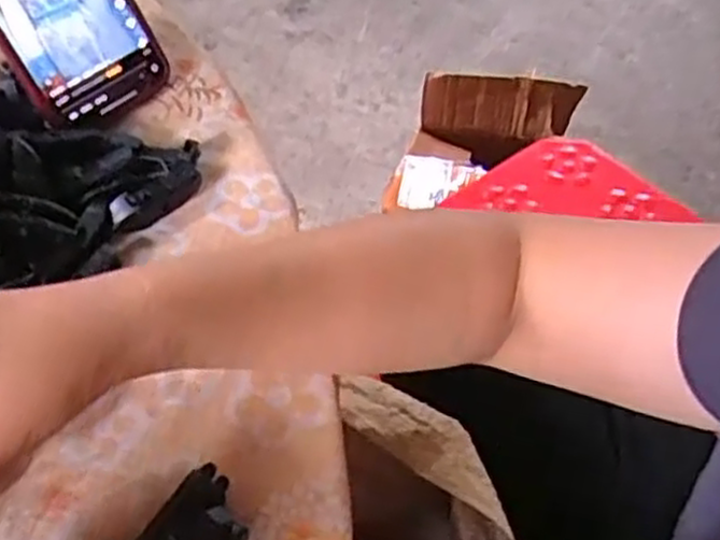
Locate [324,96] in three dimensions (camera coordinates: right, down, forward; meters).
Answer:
(-0.068, -0.332, 1.511)

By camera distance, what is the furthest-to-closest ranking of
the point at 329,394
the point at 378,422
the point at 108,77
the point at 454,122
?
the point at 454,122 → the point at 378,422 → the point at 108,77 → the point at 329,394

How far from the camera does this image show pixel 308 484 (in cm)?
32.9

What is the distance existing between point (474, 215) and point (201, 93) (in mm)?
187

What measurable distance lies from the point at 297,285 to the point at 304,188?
109.6 cm

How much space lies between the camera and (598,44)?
5.651ft

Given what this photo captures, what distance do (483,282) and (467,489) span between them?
7.02 inches

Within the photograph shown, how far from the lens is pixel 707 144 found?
1.57 m

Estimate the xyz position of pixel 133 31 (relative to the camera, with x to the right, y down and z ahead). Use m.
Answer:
(-0.128, -0.136, 0.448)

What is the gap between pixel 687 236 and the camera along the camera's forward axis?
14.09 inches

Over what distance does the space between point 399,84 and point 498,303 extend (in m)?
1.25

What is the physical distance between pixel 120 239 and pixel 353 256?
0.422ft

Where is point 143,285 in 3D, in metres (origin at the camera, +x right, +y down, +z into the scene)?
(-0.075, 0.005, 0.276)

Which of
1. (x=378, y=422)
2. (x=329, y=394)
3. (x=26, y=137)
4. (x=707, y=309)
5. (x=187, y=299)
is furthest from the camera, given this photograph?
(x=378, y=422)

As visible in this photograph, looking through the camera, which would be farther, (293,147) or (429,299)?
(293,147)

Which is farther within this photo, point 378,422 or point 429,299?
point 378,422

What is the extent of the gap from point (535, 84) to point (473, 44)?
0.47 metres

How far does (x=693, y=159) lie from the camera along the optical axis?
155.2 cm

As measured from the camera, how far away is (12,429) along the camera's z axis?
242 millimetres

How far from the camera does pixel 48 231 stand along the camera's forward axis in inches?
14.44

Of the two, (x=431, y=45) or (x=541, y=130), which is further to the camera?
(x=431, y=45)

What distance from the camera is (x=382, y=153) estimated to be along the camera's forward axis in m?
1.46

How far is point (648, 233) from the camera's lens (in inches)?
14.77
